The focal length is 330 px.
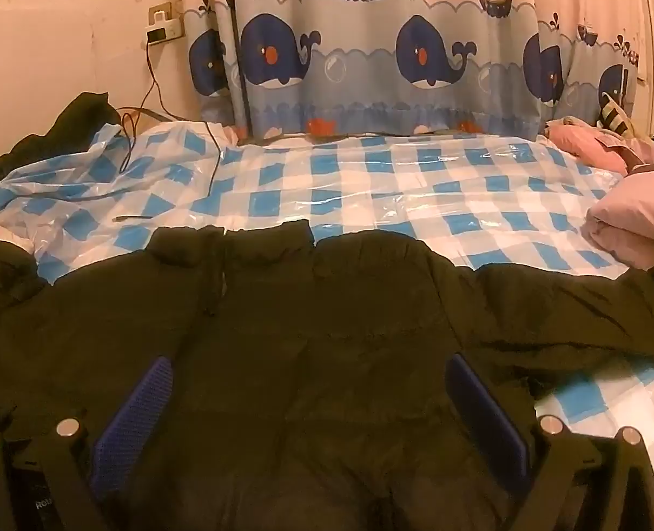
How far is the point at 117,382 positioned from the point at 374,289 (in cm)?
26.2

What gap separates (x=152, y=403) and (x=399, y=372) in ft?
0.640

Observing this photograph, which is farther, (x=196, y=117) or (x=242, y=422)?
(x=196, y=117)

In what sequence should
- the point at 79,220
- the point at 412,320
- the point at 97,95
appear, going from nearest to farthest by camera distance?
the point at 412,320 < the point at 79,220 < the point at 97,95

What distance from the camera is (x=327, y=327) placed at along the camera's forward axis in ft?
1.011

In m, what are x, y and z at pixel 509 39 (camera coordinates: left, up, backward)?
(-0.554, 0.663, -0.708)

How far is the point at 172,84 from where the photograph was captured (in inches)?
36.35

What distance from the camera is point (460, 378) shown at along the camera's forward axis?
3.87 inches

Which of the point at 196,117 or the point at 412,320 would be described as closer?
the point at 412,320

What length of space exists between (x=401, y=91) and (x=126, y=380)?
3.124ft

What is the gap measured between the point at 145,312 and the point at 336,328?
20.0 cm

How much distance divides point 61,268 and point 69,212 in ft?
0.357

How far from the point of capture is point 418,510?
0.150 m

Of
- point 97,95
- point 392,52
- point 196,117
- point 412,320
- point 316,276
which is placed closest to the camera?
point 412,320

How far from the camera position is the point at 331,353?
275 mm

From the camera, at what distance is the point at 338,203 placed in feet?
1.925

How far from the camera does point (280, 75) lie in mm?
844

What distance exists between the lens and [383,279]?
0.355 metres

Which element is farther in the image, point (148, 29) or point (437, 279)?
point (148, 29)

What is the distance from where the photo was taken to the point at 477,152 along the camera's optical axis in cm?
65.0

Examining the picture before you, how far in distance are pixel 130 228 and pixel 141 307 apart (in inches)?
10.43

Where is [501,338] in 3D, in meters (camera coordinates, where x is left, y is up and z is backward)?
(-0.150, -0.063, -0.254)

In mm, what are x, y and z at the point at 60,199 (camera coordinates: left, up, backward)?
(487, 121, -458)
